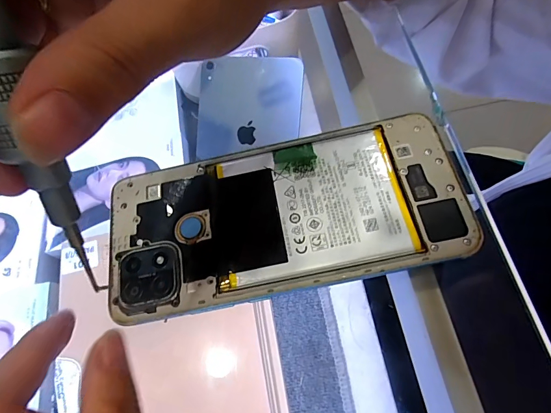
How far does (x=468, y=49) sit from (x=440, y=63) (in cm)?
2.0

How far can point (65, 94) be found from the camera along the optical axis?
2.98 inches

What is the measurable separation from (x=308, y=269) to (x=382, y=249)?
0.106 ft

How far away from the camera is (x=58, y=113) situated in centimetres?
7.5

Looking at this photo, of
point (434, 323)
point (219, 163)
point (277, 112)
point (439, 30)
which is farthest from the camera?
point (277, 112)

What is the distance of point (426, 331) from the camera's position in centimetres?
15.6

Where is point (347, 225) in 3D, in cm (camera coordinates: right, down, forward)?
(3.2, 0.8, 16.1)

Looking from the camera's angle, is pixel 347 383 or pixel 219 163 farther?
pixel 347 383

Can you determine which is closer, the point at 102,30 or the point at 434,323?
the point at 102,30

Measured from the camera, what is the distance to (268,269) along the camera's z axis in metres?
0.157

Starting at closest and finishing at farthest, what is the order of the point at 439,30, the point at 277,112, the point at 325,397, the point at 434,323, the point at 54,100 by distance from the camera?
the point at 54,100, the point at 434,323, the point at 439,30, the point at 325,397, the point at 277,112

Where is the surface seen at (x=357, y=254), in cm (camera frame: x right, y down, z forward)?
(3.5, 2.1, 15.6)

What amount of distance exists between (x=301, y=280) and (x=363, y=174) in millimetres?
58

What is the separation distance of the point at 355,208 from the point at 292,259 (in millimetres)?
37

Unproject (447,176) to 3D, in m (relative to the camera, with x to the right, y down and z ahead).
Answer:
(0.078, -0.013, 0.165)

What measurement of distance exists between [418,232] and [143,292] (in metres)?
0.121

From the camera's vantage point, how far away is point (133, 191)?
0.183 meters

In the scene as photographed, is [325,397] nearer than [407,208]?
No

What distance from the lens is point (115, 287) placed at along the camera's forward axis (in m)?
0.163

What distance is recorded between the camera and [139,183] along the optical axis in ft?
0.606

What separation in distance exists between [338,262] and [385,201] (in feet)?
0.115

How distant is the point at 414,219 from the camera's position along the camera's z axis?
0.158 meters

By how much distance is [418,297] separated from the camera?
162 millimetres
